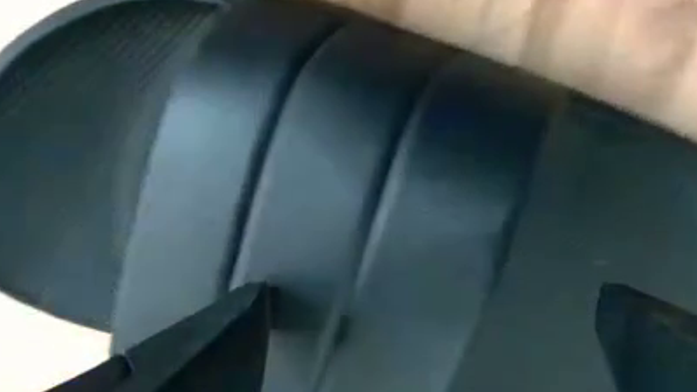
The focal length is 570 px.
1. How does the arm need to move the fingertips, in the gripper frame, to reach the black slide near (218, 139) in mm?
Left: 45 millimetres; up: 31 millimetres; forward: 13 millimetres.
